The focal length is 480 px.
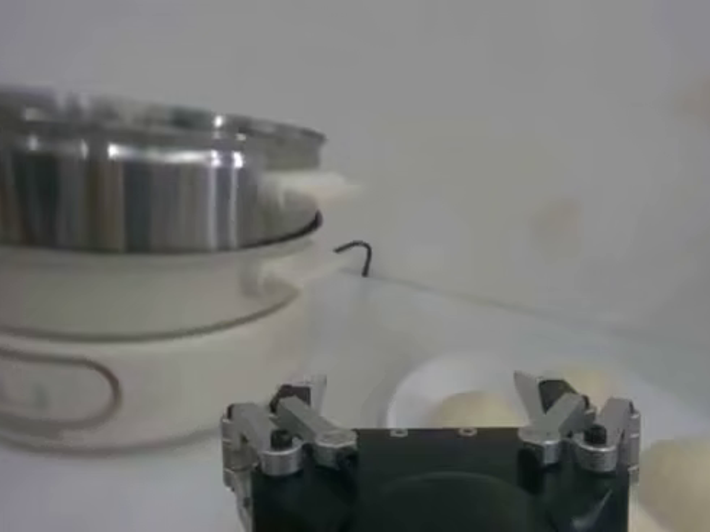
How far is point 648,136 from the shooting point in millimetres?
560

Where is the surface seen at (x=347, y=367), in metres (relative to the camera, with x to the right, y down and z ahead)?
(-0.006, 0.101, 0.476)

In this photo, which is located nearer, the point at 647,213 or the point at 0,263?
the point at 0,263

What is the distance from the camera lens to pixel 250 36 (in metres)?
0.683

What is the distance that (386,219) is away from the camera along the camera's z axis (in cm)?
69.5

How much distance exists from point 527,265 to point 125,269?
0.520 meters

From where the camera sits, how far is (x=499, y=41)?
1.910 ft

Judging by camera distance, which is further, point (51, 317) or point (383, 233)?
point (383, 233)

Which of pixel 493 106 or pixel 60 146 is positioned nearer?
pixel 60 146

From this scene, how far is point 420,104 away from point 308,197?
0.379m

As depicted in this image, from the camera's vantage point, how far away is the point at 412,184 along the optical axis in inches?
26.34

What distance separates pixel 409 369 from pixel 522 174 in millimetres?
313

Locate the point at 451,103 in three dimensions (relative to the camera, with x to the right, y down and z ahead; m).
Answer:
(0.128, -0.213, 0.621)

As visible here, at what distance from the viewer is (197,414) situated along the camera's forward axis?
347 mm

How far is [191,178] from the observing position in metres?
0.294

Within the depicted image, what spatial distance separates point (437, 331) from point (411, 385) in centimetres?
16.3

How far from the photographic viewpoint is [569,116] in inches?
22.89

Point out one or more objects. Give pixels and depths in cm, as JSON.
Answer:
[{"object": "steamed baozi", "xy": [700, 479], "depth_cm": 32.2}, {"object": "steamer", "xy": [107, 291], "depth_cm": 29.5}, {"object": "white plate", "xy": [411, 388], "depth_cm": 41.8}]
